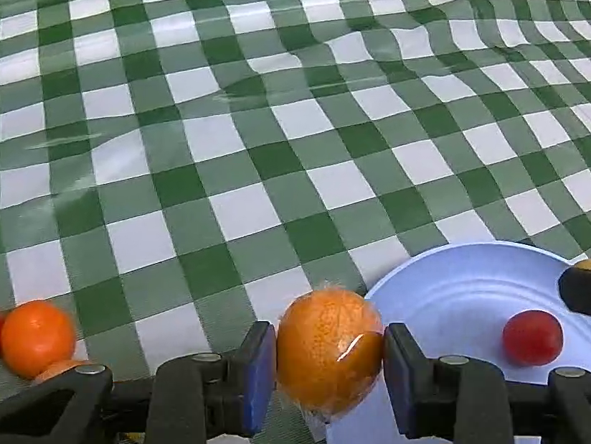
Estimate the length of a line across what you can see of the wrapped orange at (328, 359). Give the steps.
True span ≈ 3.9 cm
Edges: (327, 420), (331, 286)
Span in the image = √((331 - 327)² + (420 - 286)²) = 134 px
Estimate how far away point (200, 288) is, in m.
0.264
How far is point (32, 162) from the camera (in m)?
0.284
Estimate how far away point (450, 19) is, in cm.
43.9
